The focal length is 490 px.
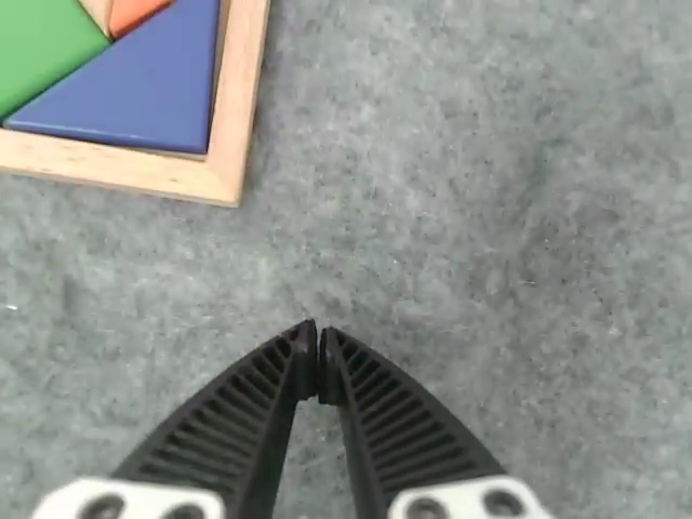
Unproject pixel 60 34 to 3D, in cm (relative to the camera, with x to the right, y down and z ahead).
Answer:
(-7.0, -5.5, 12.2)

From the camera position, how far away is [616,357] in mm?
145

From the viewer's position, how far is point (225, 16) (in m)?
0.133

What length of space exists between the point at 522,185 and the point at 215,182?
8.8cm

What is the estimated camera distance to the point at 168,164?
0.127 metres

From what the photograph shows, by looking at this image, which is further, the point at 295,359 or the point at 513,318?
the point at 513,318

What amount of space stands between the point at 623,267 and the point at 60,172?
0.158 m

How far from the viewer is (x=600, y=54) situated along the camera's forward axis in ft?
0.498

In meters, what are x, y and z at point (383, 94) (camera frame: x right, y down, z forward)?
(0.012, -0.046, 0.142)

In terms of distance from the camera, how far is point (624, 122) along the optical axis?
0.495ft

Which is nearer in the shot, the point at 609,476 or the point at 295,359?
the point at 295,359

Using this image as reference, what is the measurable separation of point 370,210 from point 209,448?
3.04 inches

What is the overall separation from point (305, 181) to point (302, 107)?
2.1cm

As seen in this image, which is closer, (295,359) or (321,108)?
(295,359)

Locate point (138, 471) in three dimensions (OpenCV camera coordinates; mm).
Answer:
(-33, 35, 80)

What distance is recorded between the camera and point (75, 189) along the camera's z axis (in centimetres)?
13.0

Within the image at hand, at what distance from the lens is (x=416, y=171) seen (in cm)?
14.2

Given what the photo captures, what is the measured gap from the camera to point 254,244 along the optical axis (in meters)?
0.134

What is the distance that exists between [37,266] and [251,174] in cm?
6.0

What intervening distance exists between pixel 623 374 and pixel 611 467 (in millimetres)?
27

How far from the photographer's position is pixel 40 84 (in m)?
0.122
